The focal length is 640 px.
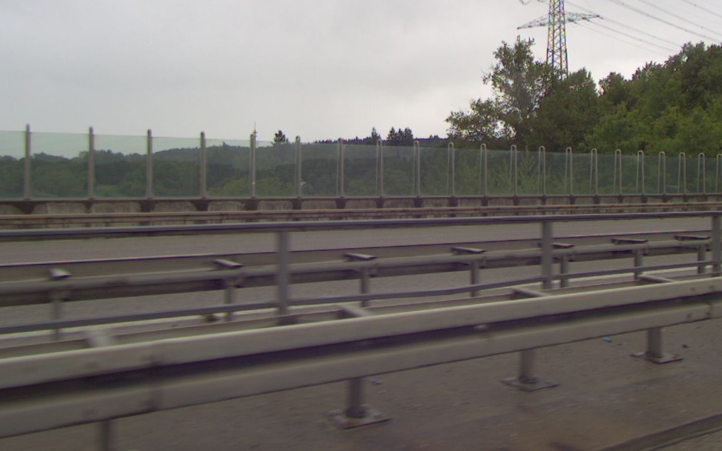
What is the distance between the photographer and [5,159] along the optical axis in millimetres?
21589

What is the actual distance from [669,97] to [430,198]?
129 feet

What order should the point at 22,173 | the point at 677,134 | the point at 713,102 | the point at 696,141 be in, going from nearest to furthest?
the point at 22,173, the point at 696,141, the point at 677,134, the point at 713,102

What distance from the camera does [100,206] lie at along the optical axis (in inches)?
906

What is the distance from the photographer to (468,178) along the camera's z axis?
3675 centimetres

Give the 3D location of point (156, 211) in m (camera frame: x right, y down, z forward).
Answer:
(-7.24, -0.50, 22.81)

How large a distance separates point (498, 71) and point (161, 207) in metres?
47.1

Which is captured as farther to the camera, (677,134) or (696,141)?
(677,134)

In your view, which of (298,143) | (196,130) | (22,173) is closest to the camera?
(22,173)

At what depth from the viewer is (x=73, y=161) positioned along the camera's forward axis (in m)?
22.6

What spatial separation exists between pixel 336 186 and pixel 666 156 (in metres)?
29.0

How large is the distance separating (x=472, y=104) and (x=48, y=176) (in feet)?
148

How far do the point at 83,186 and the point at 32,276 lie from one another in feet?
63.1

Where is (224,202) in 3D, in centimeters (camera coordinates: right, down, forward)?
(-534, -89, 2519)

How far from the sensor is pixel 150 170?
2400 centimetres

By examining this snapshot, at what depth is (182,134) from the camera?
24339mm

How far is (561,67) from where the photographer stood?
59157 millimetres

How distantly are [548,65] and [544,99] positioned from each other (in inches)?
356

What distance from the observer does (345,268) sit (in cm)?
632

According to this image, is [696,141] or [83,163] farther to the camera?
[696,141]

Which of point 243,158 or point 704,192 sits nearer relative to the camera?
point 243,158

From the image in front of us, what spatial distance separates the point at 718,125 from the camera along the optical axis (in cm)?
4640

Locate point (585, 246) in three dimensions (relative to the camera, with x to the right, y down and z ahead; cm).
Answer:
(268, 24, 764)
